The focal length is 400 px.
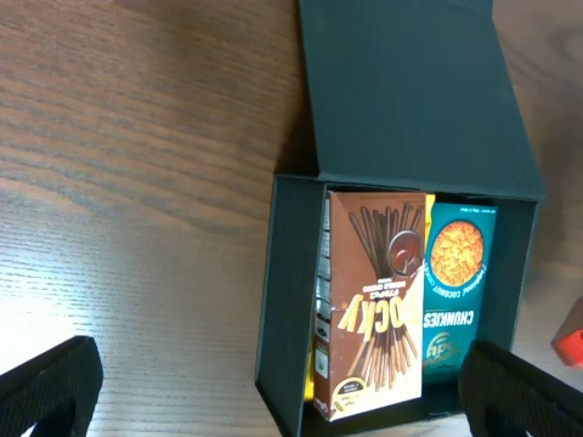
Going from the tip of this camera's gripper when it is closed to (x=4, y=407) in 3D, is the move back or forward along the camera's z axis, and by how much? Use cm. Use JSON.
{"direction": "back", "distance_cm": 3.3}

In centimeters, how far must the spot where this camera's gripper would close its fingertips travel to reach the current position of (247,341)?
24.4

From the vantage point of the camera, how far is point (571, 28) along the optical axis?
41.5cm

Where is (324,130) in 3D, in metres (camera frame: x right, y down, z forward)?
(0.021, -0.055, 0.249)

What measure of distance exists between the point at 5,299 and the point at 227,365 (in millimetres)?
169

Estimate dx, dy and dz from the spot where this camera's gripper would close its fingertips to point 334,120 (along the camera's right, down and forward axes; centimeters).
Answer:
(3.2, -9.7, 15.9)

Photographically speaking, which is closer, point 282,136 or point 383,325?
point 383,325

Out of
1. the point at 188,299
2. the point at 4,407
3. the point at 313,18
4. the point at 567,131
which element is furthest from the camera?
the point at 567,131

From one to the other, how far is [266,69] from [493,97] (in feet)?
0.618

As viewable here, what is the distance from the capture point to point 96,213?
268 millimetres

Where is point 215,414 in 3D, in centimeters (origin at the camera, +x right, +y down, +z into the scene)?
(-6.4, 16.4, 32.6)

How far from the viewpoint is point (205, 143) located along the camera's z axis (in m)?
0.290

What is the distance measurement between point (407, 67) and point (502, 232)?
6.56 inches

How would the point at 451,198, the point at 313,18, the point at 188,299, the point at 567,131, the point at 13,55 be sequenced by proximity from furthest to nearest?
the point at 567,131
the point at 451,198
the point at 188,299
the point at 313,18
the point at 13,55

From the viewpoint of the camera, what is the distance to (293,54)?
0.305 m

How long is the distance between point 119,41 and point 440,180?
236 millimetres

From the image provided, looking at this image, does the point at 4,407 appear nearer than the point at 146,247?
Yes

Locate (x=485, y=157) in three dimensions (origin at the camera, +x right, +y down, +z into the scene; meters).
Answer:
(0.146, -0.046, 0.302)

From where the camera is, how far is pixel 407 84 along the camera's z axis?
0.962 feet

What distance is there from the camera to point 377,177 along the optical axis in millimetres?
254

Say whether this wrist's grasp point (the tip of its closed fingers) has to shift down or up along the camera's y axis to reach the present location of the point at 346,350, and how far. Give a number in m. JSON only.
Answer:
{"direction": "down", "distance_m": 0.051}

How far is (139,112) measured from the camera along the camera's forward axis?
0.269 metres

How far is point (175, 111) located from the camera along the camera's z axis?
0.278m

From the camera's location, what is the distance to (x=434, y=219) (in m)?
0.327

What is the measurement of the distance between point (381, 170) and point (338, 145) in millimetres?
34

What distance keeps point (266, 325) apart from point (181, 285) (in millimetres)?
76

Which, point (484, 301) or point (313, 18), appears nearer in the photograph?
point (313, 18)
